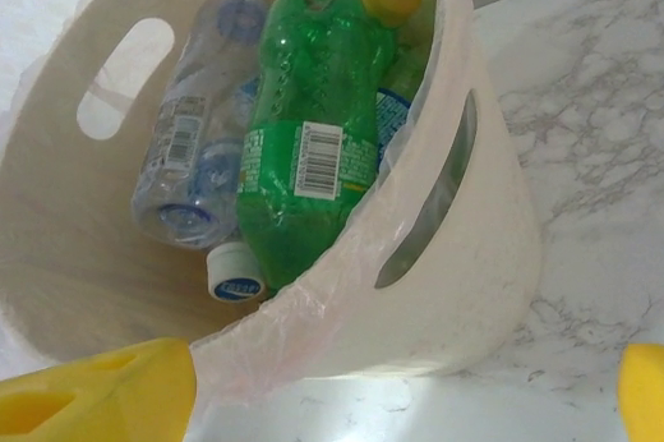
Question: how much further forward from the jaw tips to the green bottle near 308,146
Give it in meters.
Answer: 0.123 m or so.

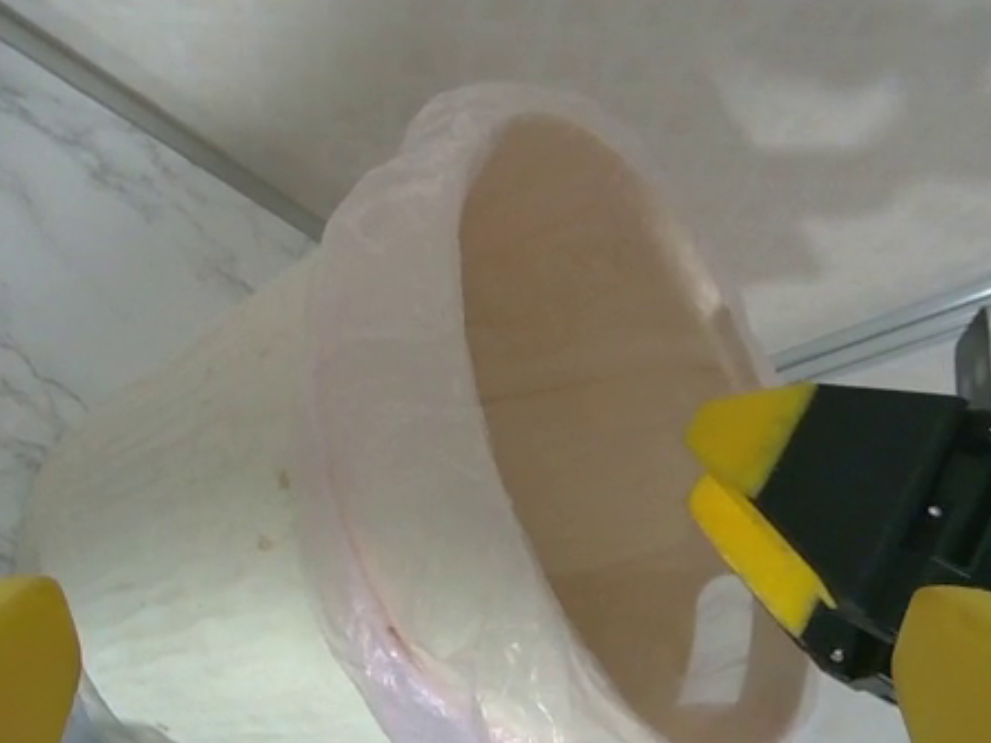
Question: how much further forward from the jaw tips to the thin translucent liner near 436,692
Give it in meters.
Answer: 0.106 m or so.

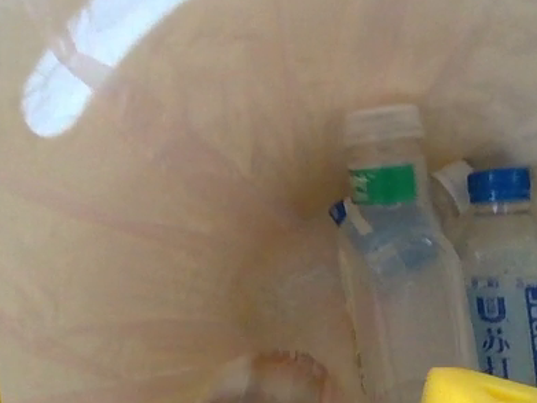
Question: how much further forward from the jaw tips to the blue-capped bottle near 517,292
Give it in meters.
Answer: 0.167 m or so.

